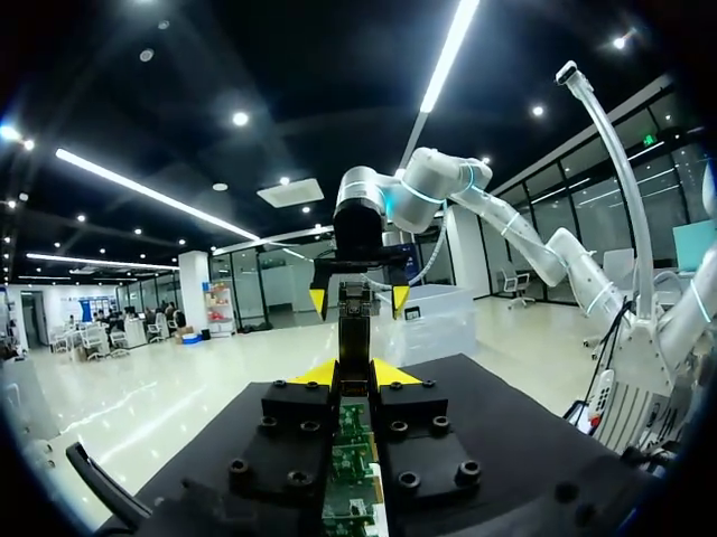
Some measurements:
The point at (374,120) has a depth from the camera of 229 cm.
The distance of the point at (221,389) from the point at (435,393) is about 291 cm.
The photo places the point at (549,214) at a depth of 320 cm.
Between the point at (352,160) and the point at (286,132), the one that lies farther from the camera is the point at (352,160).
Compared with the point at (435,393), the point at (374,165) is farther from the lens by 329 cm.
